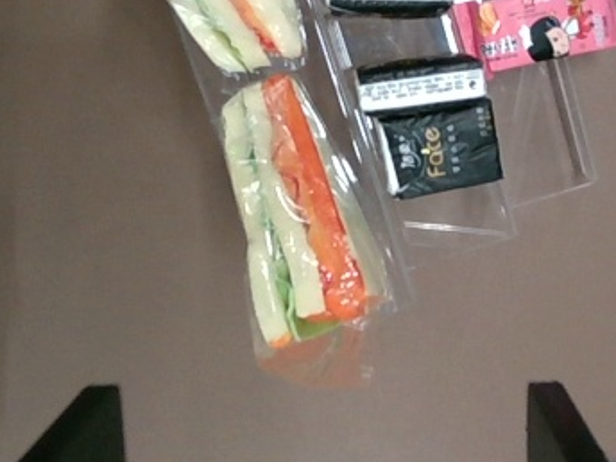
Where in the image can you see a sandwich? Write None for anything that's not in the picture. (305, 226)
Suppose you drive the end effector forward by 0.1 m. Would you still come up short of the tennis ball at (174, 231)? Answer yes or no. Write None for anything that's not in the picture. None
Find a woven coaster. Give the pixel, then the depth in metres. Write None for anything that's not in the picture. None
